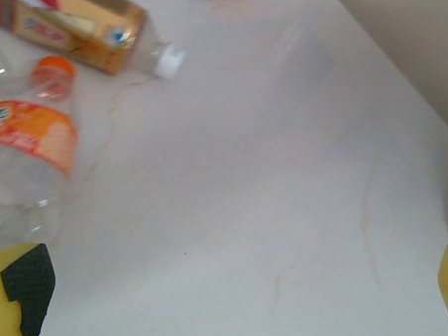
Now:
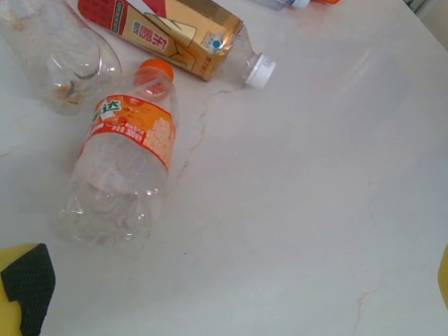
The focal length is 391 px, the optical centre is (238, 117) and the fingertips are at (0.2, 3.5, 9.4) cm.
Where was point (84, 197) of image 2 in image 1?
out of view
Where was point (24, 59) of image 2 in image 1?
out of view
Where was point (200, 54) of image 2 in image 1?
[101, 48]
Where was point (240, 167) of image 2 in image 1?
[153, 161]
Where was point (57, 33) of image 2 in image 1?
out of view
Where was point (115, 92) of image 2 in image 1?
[4, 98]
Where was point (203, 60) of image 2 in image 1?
[106, 55]
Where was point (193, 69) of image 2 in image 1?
[97, 64]
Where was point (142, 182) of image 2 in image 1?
[36, 193]
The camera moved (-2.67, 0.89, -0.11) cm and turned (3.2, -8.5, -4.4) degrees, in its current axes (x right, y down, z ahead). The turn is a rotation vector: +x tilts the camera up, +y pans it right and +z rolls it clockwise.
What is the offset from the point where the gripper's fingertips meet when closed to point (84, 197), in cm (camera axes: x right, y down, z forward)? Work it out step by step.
In image 1: out of view, so can't triangulate
Depth: about 21.4 cm
Right of the camera = (x - centre x) * depth / focal length = (84 - 238) * 21.4 / 391 = -8.4 cm
Down from the camera = (y - centre y) * depth / focal length = (197 - 117) * 21.4 / 391 = 4.4 cm
From the fingertips = (right, down, depth) - fingertips = (-8.4, 4.4, 21.4) - (0.2, 3.5, 9.4) = (-8.6, 0.9, 12.0) cm
Is that point where the fingertips would close? no
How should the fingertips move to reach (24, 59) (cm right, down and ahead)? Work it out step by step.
In image 1: out of view, so can't triangulate
Depth: about 27.4 cm
Right of the camera: about -15.2 cm
Down from the camera: about -4.1 cm
From the fingertips = (right, down, depth) - fingertips = (-15.2, -4.1, 27.4) - (0.2, 3.5, 9.4) = (-15.4, -7.6, 18.0) cm
Is that point where the fingertips would close? no
